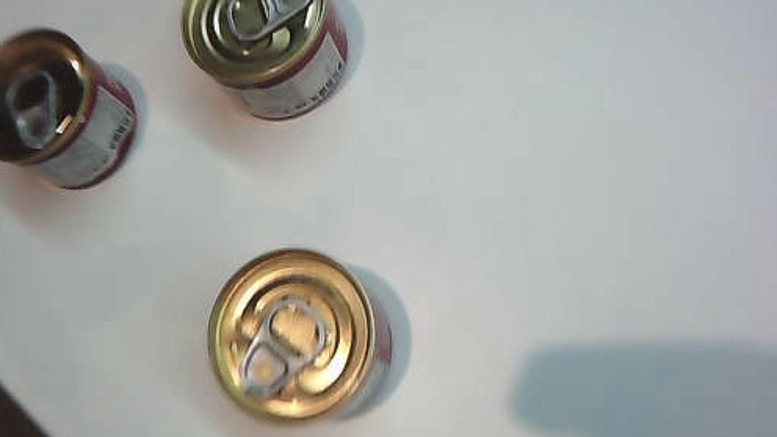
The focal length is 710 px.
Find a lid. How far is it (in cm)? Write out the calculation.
Location: (290, 321)
Endpoints: (291, 249), (291, 418)
Size in pixels = 418 − 249 = 169 px
Physical size ≈ 5.4 cm
Depth = focal length × physical size / size in pixels = 710 × 5.4 / 169 = 22.7 cm
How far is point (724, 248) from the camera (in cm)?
22.6
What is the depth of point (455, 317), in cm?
24.7
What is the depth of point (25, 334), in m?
0.298
